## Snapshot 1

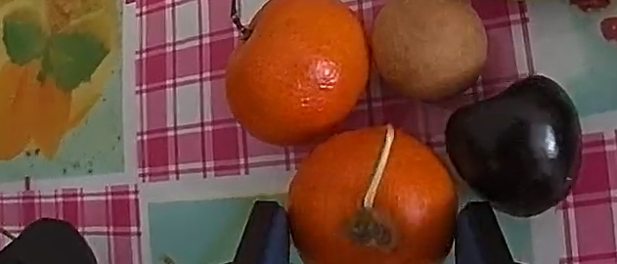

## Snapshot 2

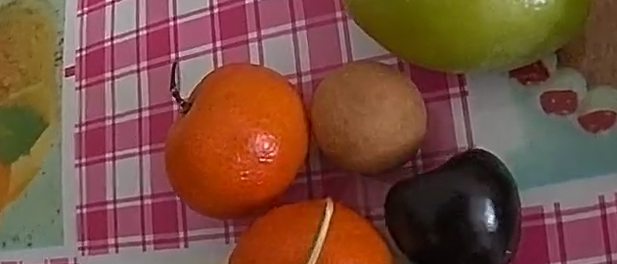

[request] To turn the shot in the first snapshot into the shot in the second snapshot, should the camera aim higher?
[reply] yes
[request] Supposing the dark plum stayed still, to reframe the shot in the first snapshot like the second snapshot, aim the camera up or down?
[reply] up
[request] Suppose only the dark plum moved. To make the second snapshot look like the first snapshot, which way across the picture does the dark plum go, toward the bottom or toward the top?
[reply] toward the top
